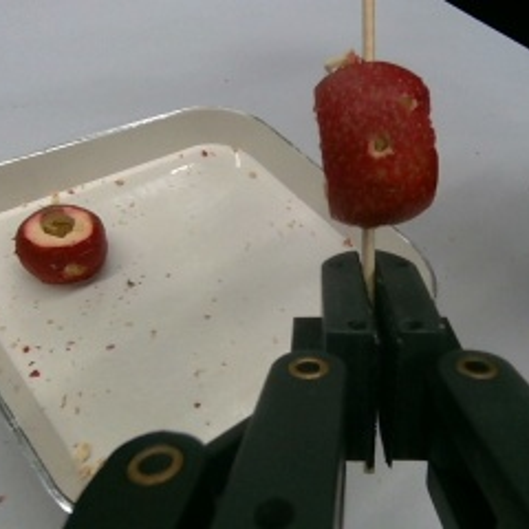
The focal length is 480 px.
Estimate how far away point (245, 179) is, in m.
0.228
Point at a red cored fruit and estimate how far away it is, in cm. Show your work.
Position in the image: (60, 236)
Endpoints: (61, 206), (61, 283)
Size in the image = 283 - 206 = 77 px
Actual size ≈ 2.8 cm
Distance from the camera = focal length · actual size / size in the image = 480 · 2.8 / 77 = 17.5 cm
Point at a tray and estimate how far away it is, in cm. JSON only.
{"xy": [117, 358], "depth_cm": 15.7}
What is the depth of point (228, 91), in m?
0.283
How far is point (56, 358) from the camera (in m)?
0.153
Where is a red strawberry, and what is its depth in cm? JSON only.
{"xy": [382, 115], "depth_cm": 6.9}
